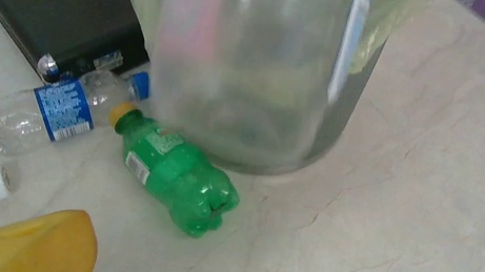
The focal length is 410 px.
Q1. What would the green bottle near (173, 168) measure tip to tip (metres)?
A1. 0.147 metres

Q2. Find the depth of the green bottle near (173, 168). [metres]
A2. 0.375 metres

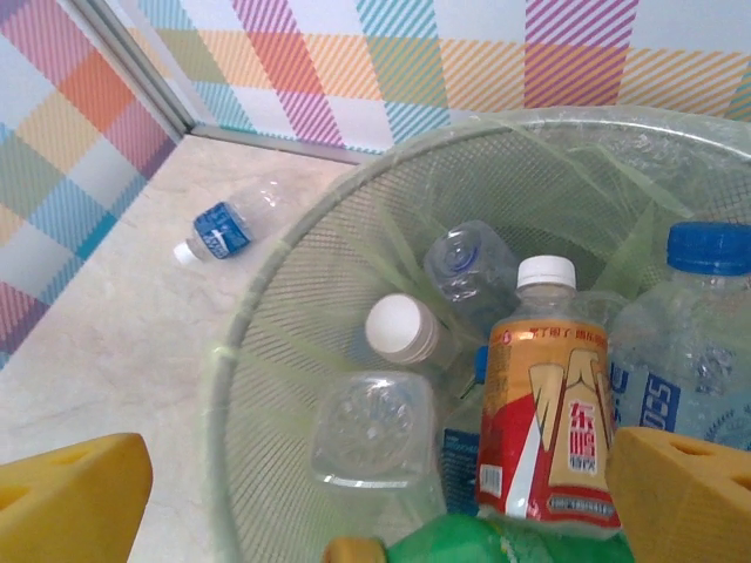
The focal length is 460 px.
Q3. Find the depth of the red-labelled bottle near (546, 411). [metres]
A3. 0.206 metres

